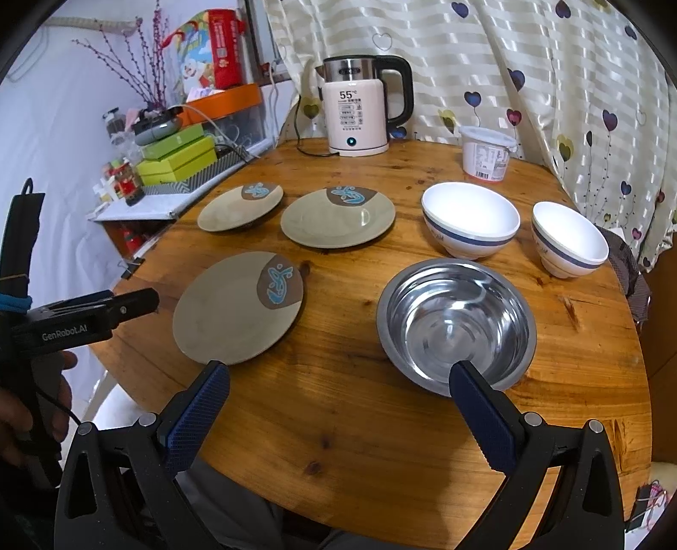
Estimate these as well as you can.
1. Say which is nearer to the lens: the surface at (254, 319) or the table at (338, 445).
The table at (338, 445) is closer to the camera.
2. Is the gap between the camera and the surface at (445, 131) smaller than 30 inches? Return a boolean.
true
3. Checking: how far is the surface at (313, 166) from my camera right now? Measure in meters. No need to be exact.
Depth: 0.52 meters.
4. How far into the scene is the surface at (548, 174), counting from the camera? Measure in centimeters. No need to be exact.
Estimated at 47 centimeters.
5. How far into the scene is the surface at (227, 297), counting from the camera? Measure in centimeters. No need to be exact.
Somewhere near 27 centimeters.
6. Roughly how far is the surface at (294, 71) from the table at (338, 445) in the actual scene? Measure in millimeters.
approx 765 millimeters
